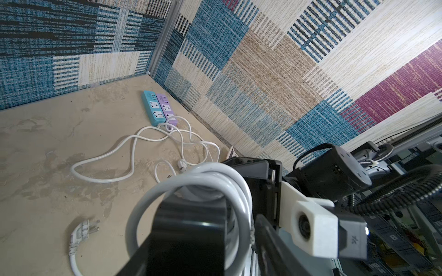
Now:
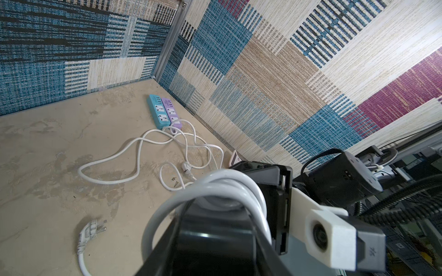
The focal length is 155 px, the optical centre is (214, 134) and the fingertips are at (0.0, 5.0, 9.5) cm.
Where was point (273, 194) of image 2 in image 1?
[263, 188]
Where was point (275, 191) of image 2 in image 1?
[264, 185]
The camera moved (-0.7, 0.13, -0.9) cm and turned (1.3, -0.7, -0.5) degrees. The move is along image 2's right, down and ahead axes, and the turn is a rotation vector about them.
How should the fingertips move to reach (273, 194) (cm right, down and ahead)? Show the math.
Same point in image 1: (263, 188)
Lens distortion: small
With the camera's turn undone = (263, 188) rotated by (-1.3, 0.7, 0.5) degrees = (265, 193)
Disparity in x = 265 - 273 = -8 px, too small to triangulate
Depth ≈ 19.9 cm
Right of the camera ≈ 7.6 cm
Down from the camera ≈ 7.2 cm
Offset = (right, down, depth) - fingertips = (7.6, 7.2, 19.9) - (0.0, 5.0, 9.5) = (7.6, 2.2, 10.4) cm
Between the fingers? no
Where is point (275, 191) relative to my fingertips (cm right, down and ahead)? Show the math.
Same point in image 1: (264, 185)
Lens distortion: small
With the camera's turn undone = (264, 185) rotated by (-1.3, 0.7, 0.5) degrees = (266, 190)
Disparity in x = 266 - 275 = -9 px, too small to triangulate
Depth ≈ 19.7 cm
Right of the camera ≈ 7.8 cm
Down from the camera ≈ 6.9 cm
Offset = (right, down, depth) - fingertips = (7.8, 6.9, 19.7) - (0.0, 5.0, 9.5) = (7.8, 1.9, 10.2) cm
Between the fingers? no
